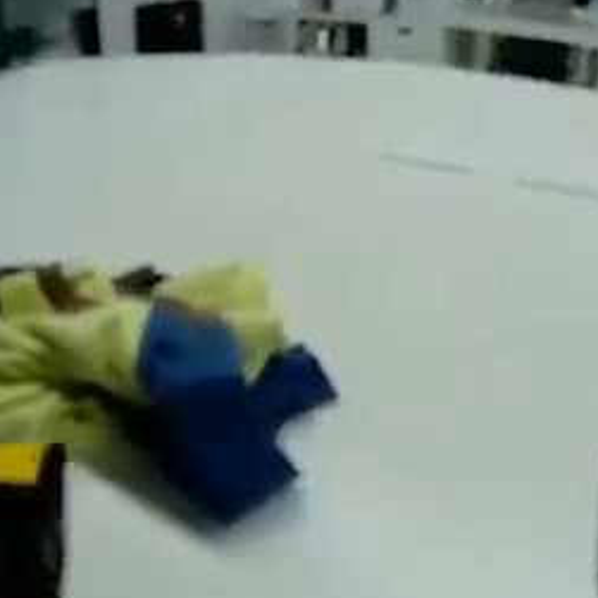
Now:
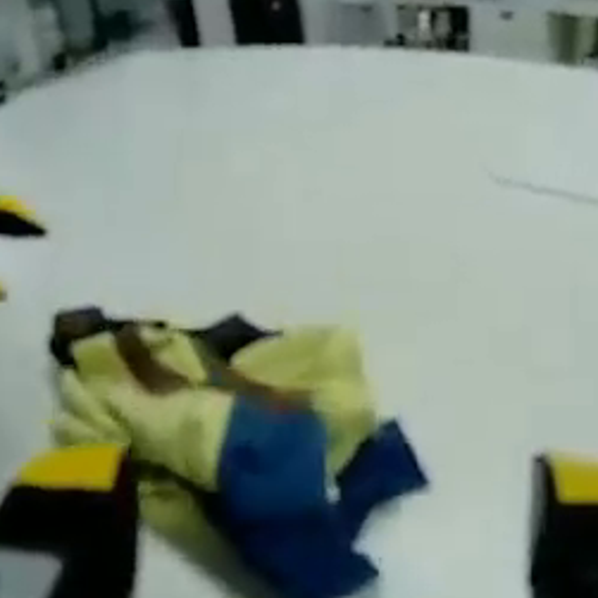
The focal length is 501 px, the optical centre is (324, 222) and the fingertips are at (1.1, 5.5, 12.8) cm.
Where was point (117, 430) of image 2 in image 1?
[38, 347]
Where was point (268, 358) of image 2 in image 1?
[178, 291]
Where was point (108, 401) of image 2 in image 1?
[29, 325]
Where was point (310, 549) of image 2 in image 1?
[231, 453]
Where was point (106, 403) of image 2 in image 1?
[26, 327]
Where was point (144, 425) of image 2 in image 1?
[64, 333]
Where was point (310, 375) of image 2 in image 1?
[219, 306]
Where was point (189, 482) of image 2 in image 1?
[108, 392]
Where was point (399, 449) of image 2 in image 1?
[307, 365]
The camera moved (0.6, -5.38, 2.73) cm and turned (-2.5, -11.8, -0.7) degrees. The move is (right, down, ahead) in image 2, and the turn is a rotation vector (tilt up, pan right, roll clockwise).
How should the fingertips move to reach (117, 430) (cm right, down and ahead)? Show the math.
Match in image 1: (38, 347)
Lens distortion: too large to triangulate
Depth ≈ 23.0 cm
Right of the camera ≈ -10.8 cm
Down from the camera ≈ 10.9 cm
From the fingertips = (right, down, depth) − fingertips = (-10.8, 10.9, 23.0) − (1.1, 5.5, 12.8) = (-11.9, 5.4, 10.2) cm
Between the fingers? no
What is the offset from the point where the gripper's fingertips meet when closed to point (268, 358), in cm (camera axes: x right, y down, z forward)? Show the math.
Match in image 1: (178, 291)
Lens distortion: small
Corrected for the turn = (178, 291) rotated by (2.5, 11.8, 0.7) degrees = (285, 266)
Disparity in y = 266 − 358 = -92 px
Pixels from centre = 266 − 222 = 44 px
Depth = (focal length × move down − pixels from centre × move ahead) / disparity = (501 × (-5.38) − 44 × 2.73) / (-92) = (-2695.38 − 120.12) / (-92) = -2815.5 / (-92) = 30.6 cm
Right of the camera ≈ -3.6 cm
Down from the camera ≈ 8.6 cm
From the fingertips = (right, down, depth) − fingertips = (-3.6, 8.6, 30.6) − (1.1, 5.5, 12.8) = (-4.7, 3.1, 17.8) cm
Between the fingers? no
